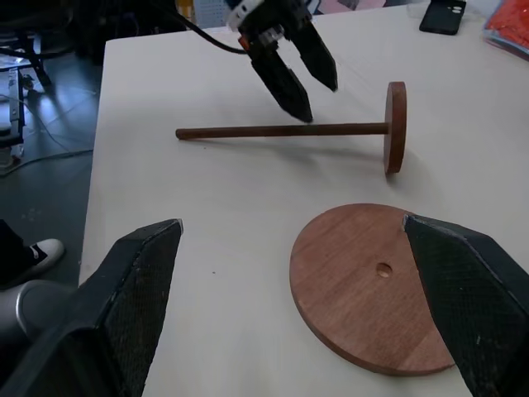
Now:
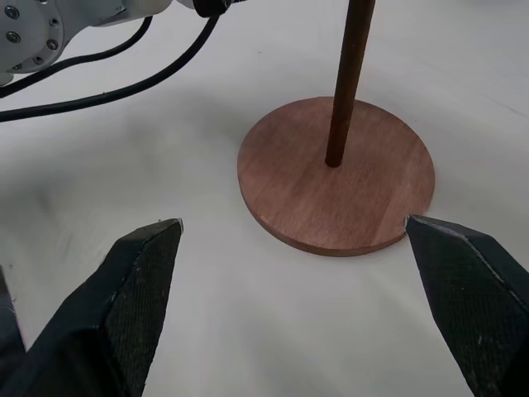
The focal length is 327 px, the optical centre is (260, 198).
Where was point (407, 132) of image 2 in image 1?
hidden
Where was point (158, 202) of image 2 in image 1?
[216, 255]
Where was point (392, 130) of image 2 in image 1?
hidden
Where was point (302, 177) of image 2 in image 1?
[349, 276]
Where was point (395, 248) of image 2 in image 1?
[424, 381]
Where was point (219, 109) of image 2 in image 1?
[294, 189]
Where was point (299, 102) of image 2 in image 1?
[369, 204]
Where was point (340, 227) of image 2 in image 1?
[371, 338]
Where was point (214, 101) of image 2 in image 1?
[292, 181]
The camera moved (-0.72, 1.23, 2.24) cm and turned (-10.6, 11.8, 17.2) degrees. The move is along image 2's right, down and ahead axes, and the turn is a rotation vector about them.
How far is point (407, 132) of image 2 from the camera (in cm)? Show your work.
In image 1: hidden, so can't triangulate
Estimated depth ~ 24.9 cm
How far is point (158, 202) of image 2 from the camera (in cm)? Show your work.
In image 1: (216, 255)
Lens distortion: small
Corrected for the turn = (216, 255) rotated by (10.6, -11.8, -17.2) degrees = (158, 217)
Disparity in y = 217 - 202 = 15 px
Pixels from centre = 217 - 198 = 19 px
Depth = (focal length * move down - pixels from centre * move ahead) / disparity = (327 * 1.23 - 19 * 2.24) / 15 = (402.21 - 42.56) / 15 = 359.65 / 15 = 24.0 cm
